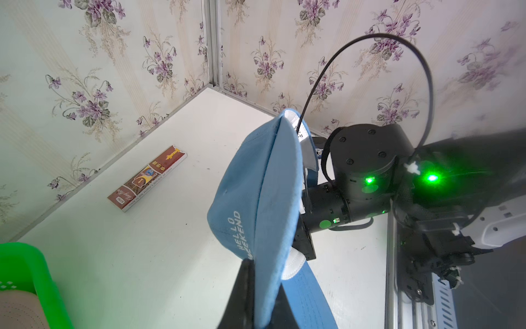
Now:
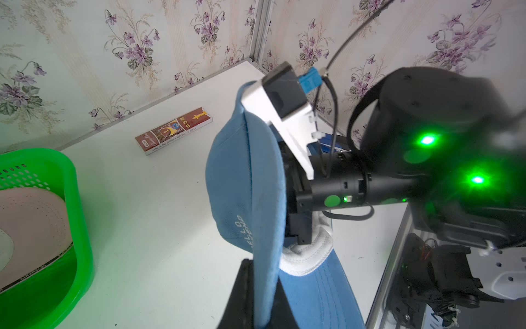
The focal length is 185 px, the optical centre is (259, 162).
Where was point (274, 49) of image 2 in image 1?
[231, 70]
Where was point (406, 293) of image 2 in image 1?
[412, 268]
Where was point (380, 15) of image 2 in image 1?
[320, 22]
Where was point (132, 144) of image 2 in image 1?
[105, 204]
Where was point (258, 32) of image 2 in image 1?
[212, 58]
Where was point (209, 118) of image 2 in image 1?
[183, 154]
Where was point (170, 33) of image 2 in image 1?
[123, 80]
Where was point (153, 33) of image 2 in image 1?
[105, 85]
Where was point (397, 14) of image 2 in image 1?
[335, 19]
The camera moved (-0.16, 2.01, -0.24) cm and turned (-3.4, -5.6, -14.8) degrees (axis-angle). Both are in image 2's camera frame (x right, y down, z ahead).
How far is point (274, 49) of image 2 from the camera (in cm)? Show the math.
Match in image 1: (231, 70)
Lens distortion: small, but non-square pixels can throw off triangulation
Depth ≈ 71.9 cm
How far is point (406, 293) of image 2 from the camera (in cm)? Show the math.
Match in image 1: (412, 268)
Lens distortion: small, but non-square pixels can throw off triangulation
Depth ≈ 39.7 cm
